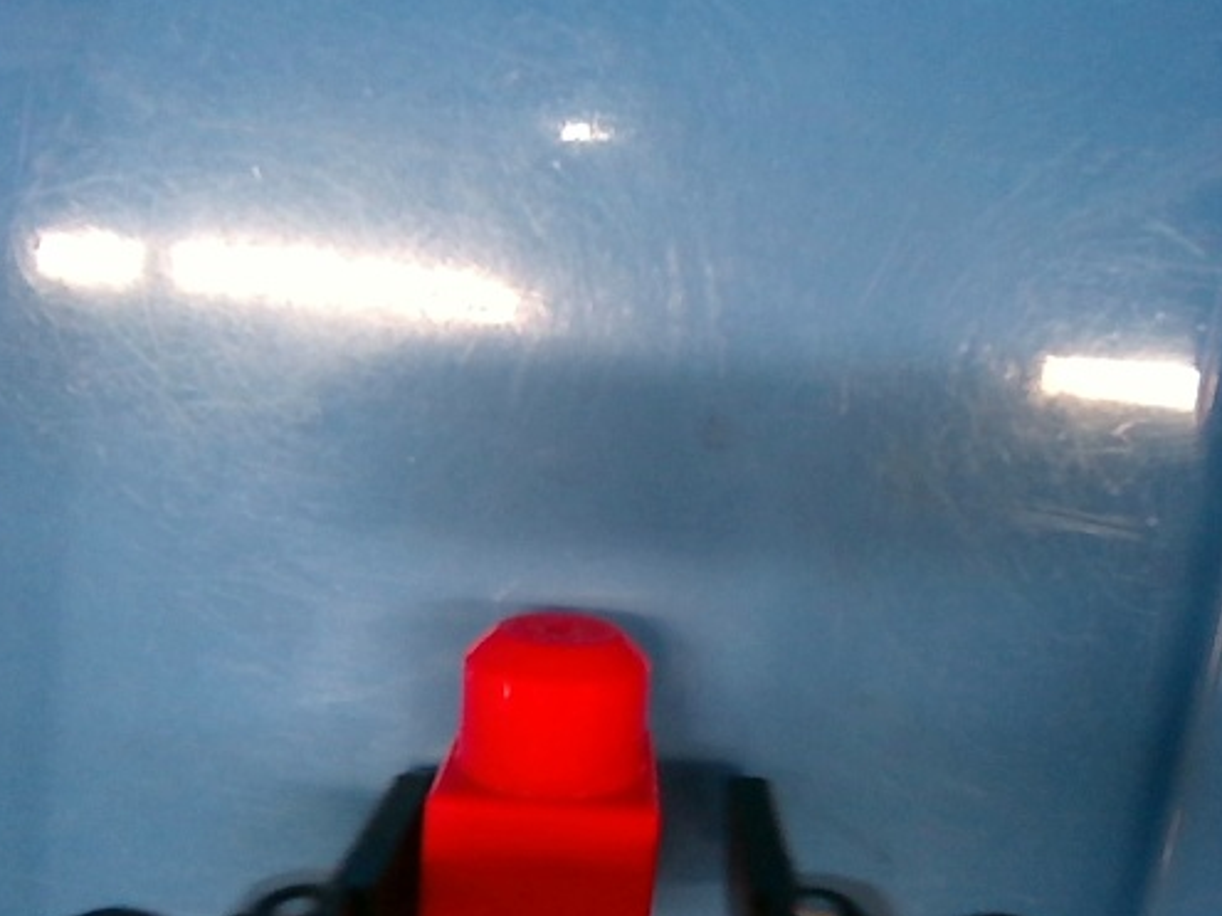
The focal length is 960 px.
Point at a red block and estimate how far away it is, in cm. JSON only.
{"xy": [541, 816], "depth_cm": 12.6}
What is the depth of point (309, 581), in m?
0.152
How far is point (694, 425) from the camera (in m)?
0.151
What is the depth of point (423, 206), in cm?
14.4
